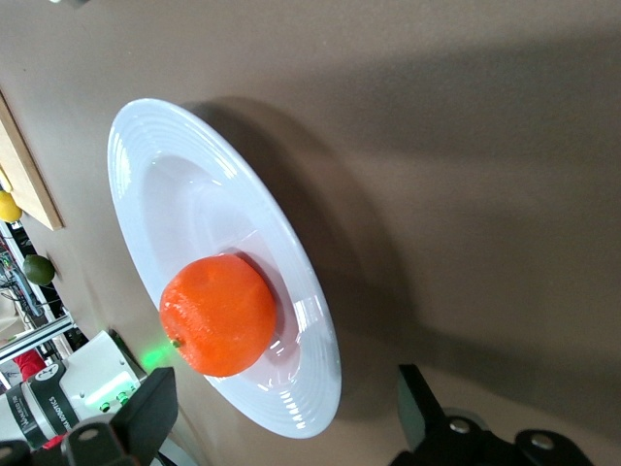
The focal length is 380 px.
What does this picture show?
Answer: An orange citrus fruit sits on a white plate on a grey-brown surface, with dark gripper fingers at the bottom and part of a robot arm at the lower left.
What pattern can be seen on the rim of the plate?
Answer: Fine concentric ridges
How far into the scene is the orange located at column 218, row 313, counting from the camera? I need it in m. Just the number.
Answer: 0.205
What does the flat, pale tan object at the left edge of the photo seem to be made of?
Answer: Wood
